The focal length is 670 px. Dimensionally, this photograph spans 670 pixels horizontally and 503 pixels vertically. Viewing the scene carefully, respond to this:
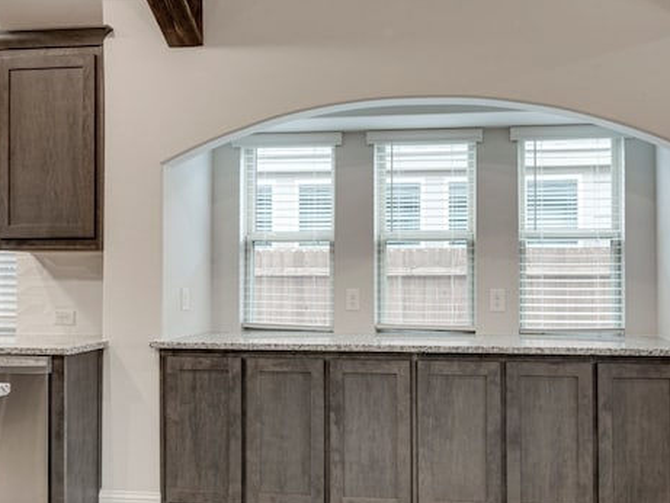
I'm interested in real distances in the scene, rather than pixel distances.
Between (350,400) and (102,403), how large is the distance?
1344mm

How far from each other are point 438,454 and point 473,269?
1.21 meters

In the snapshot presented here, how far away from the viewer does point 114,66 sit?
3725 millimetres

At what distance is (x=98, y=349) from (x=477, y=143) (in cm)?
245

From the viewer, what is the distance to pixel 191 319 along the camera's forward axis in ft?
13.2

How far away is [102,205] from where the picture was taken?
373 cm

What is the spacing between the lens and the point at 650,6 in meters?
3.20

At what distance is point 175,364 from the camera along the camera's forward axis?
3.61 meters

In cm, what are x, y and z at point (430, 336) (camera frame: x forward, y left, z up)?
(396, -57, -50)

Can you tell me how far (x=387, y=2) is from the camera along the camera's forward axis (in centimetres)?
346

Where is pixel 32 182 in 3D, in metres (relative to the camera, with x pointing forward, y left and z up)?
(3.74, 1.62, 0.37)

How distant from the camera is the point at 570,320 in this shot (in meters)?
3.94

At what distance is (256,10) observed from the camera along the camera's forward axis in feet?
11.8

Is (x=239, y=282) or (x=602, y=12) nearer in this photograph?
(x=602, y=12)

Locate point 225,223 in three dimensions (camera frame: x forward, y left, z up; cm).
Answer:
(435, 69, 18)

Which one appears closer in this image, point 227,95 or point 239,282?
point 227,95

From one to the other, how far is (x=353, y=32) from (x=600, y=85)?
1271 millimetres

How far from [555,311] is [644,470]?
1097mm

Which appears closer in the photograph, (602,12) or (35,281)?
(602,12)

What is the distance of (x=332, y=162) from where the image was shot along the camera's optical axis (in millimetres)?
4265

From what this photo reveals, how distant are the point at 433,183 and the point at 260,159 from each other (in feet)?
3.68
